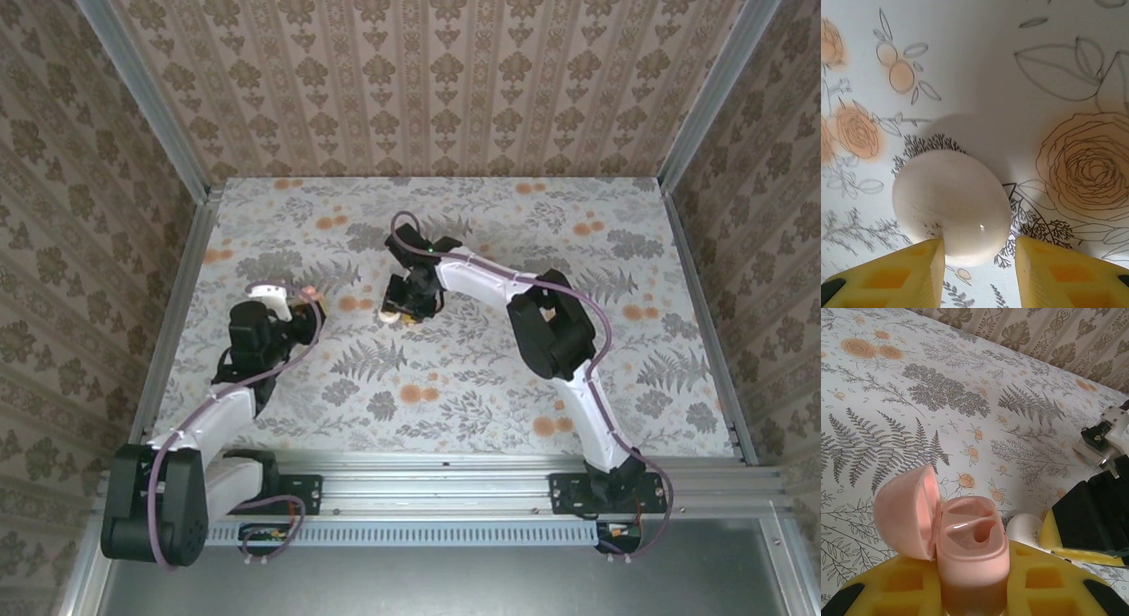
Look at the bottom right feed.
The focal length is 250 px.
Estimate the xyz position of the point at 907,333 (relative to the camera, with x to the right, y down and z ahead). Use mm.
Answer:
(-106, -202, 387)

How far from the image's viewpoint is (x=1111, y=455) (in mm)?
237

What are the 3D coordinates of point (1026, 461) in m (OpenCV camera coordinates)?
(0.069, -0.001, 0.339)

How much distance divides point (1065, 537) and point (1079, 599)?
6.31 inches

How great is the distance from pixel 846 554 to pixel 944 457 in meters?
0.135

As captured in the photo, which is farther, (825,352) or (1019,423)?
(1019,423)

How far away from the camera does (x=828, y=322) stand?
1.043 ft

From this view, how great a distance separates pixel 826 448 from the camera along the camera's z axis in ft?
0.717

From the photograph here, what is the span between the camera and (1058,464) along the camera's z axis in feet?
1.207

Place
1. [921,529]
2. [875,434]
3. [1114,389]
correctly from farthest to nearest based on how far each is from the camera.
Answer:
[1114,389] → [875,434] → [921,529]

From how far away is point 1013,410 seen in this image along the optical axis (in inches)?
15.64

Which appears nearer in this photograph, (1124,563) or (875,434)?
(1124,563)

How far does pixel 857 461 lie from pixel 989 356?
0.344 m

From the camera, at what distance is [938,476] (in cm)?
25.7

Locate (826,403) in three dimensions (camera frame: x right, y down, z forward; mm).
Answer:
(-149, -58, 245)

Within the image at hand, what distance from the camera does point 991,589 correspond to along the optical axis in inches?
2.48

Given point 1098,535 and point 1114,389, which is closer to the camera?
point 1098,535

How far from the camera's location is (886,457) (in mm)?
242

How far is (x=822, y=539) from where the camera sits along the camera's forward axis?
17.7 cm

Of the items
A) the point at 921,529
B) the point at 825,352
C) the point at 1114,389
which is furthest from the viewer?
the point at 1114,389

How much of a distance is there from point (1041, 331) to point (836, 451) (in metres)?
0.488

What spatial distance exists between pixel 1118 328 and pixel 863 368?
1.850 feet

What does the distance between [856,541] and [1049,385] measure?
0.461 meters
